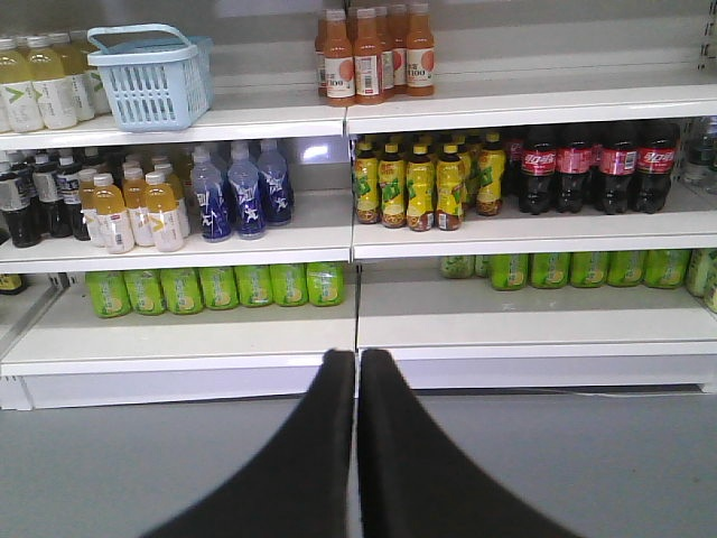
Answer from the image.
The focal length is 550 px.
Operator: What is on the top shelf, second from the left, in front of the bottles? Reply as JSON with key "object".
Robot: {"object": "basket"}
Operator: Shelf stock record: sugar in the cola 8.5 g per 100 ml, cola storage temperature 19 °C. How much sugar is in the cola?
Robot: 8.5 g per 100 ml
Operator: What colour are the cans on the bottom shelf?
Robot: The cans are green.
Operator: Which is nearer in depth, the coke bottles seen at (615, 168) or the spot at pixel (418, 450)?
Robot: the spot at pixel (418, 450)
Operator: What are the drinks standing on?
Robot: The drinks are standing on white shelves.
